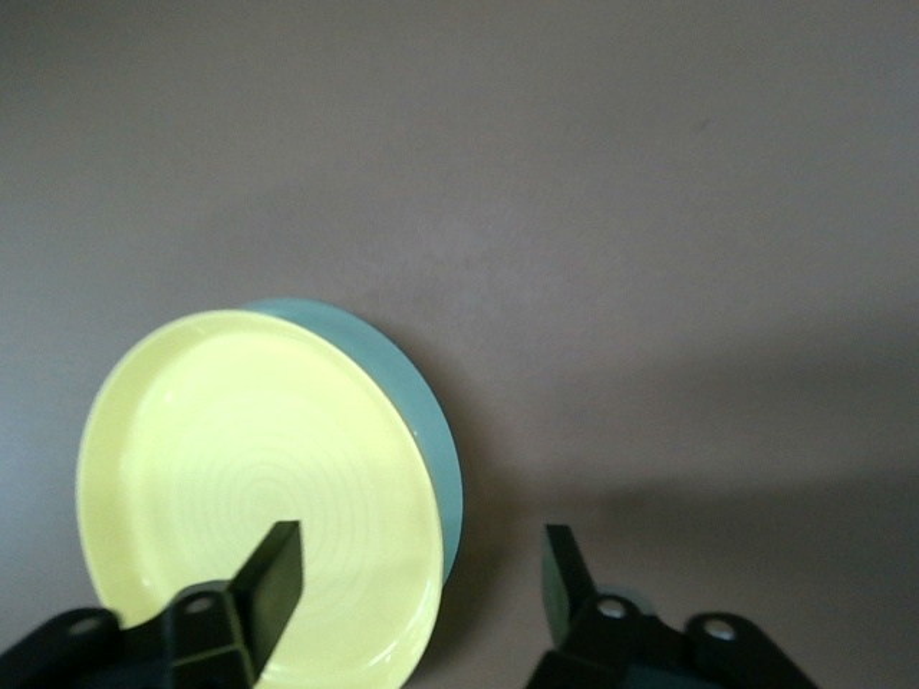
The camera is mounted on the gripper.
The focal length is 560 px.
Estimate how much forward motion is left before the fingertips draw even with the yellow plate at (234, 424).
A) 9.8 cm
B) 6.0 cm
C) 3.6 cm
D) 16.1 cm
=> A
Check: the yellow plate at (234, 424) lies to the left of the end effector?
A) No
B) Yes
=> B
